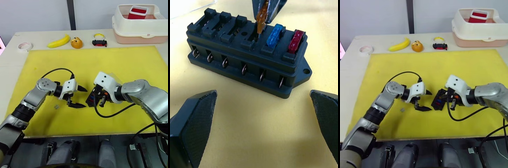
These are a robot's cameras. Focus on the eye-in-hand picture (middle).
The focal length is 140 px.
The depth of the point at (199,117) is 7.2 cm.
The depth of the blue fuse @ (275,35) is 10.0 cm.
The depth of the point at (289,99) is 11.3 cm.
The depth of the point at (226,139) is 9.7 cm.
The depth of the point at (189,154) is 6.1 cm.
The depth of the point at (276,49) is 10.2 cm.
